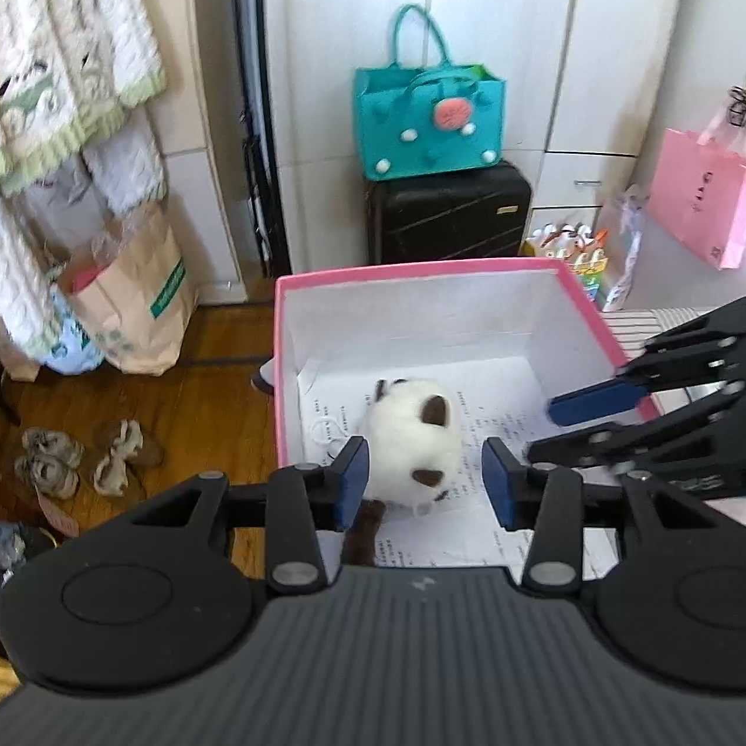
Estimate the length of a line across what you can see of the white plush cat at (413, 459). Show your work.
Physical size ≈ 8.3 cm
Edges: (410, 379), (416, 511)
Size in the image = √((416 - 410)² + (511 - 379)²) = 132 px
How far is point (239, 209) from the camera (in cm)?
116.2
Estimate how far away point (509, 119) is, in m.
0.984
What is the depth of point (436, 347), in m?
0.352
